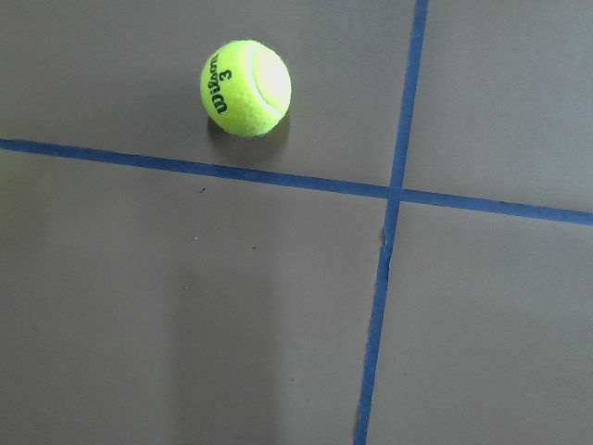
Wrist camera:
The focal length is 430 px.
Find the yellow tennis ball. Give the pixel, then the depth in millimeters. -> (246, 89), 291 millimeters
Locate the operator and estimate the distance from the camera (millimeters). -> operator not found
